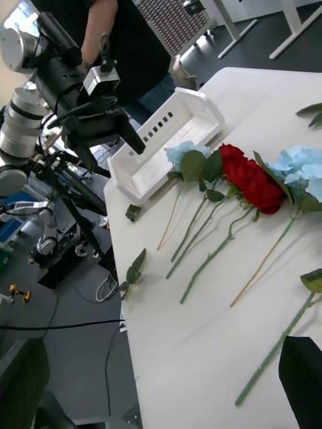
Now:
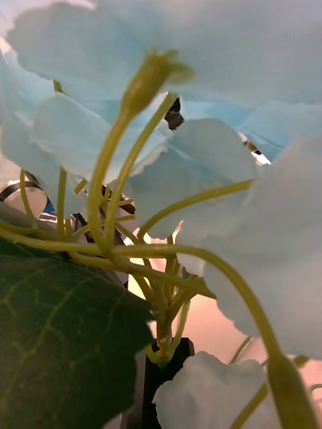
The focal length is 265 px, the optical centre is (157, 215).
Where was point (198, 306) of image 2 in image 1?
[161, 213]
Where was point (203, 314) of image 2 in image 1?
[165, 216]
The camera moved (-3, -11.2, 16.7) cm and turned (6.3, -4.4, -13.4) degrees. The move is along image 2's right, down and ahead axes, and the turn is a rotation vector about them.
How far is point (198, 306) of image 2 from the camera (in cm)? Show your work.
In image 1: (161, 213)
Lens distortion: small
Without the rotation = (161, 213) rotated by (-6.3, 4.4, 13.4) degrees = (178, 245)
Disparity in y = 245 − 306 = -61 px
Pixels from centre = 245 − 215 = 30 px
Depth = (focal length × move down − pixels from centre × move ahead) / disparity = (265 × (-11.2) − 30 × 16.7) / (-61) = (-2968 − 501) / (-61) = -3469 / (-61) = 56.9 cm
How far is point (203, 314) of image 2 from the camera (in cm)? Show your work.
In image 1: (165, 216)
Lens distortion: small
Without the rotation = (165, 216) rotated by (-6.3, 4.4, 13.4) degrees = (182, 249)
Disparity in y = 249 − 314 = -65 px
Pixels from centre = 249 − 215 = 34 px
Depth = (focal length × move down − pixels from centre × move ahead) / disparity = (265 × (-11.2) − 34 × 16.7) / (-65) = (-2968 − 567.8) / (-65) = -3535.8 / (-65) = 54.4 cm
